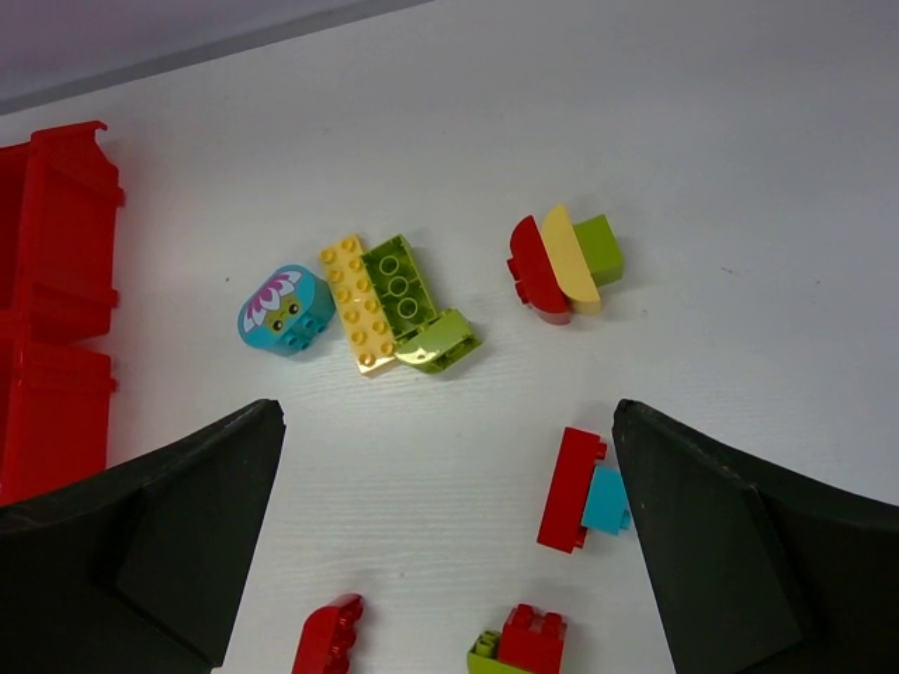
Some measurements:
Next: the red lego at [582, 450] or the yellow lego at [372, 344], which is closer to the camera? -> the red lego
Distance from the yellow lego at [372, 344] to the green lego at [594, 235]? -> 15.3 cm
What does the yellow lego at [372, 344] measure across? -> 2.7 cm
Can I get the width of the green lego at [594, 235]? -> 1.9 cm
What's the distance from my viewpoint to the green lego at [594, 235]? -> 31.4 cm
